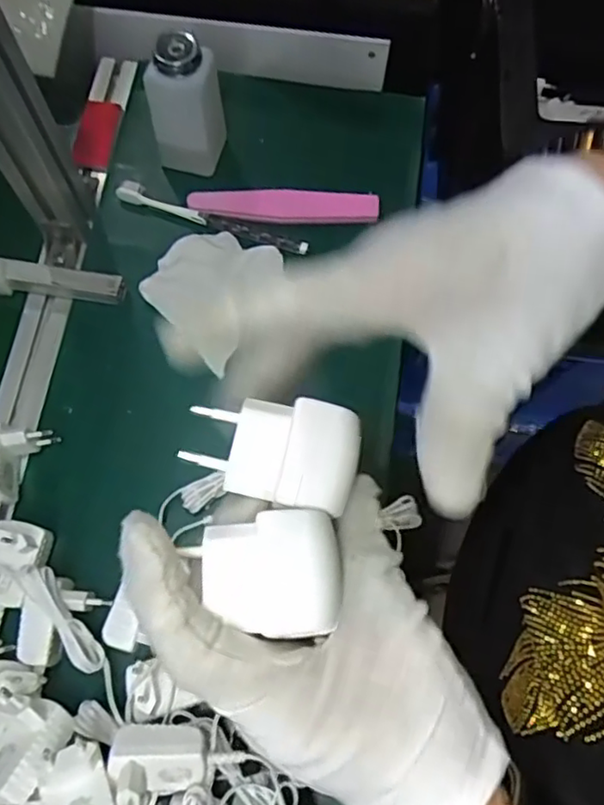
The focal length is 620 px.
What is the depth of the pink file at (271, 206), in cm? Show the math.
Edges: (187, 206), (379, 206)
Real span parallel to the image plane ≈ 17.9 cm
Span in the image = 379 - 187 = 192 px
Distance = focal length × real span / span in the image = 620 × 17.9 / 192 = 57.8 cm
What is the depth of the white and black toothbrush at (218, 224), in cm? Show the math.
Edges: (116, 188), (304, 253)
Real span parallel to the image plane ≈ 18.3 cm
Span in the image = √((304 - 116)² + (253 - 188)²) = 199 px
Distance = focal length × real span / span in the image = 620 × 18.3 / 199 = 57.0 cm
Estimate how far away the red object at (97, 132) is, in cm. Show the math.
Edges: (105, 101), (86, 169)
Real span parallel to the image plane ≈ 7.0 cm
Span in the image = √((105 - 86)² + (169 - 101)²) = 71 px
Distance = focal length × real span / span in the image = 620 × 7.0 / 71 = 61.1 cm
